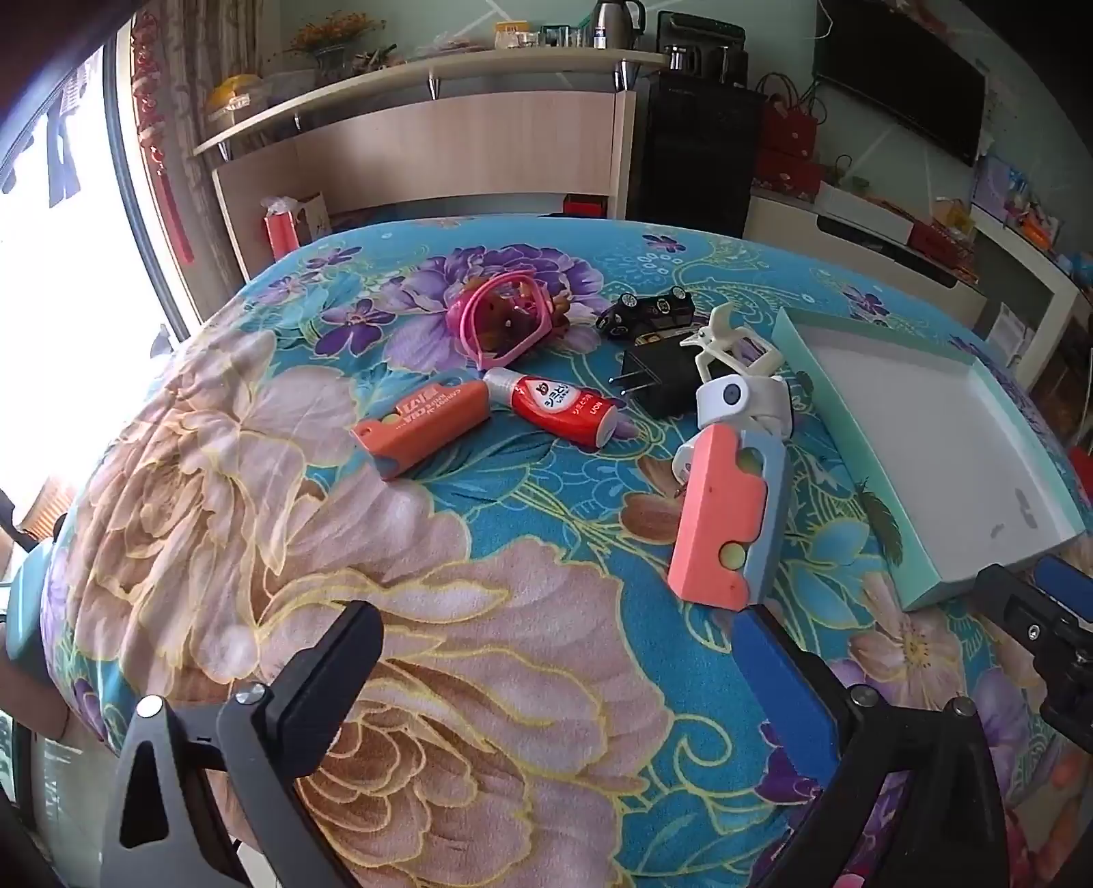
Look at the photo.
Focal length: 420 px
[request] compared to the red tube, is the flowered cloth at pixel 559,723 closer to or farther from the camera?
[reply] Closer
[request] Based on the image, is the red tube more than 4 cm across?
[reply] No
[request] To head to the red tube, should the flowered cloth at pixel 559,723 move down or up in the image?
[reply] Up
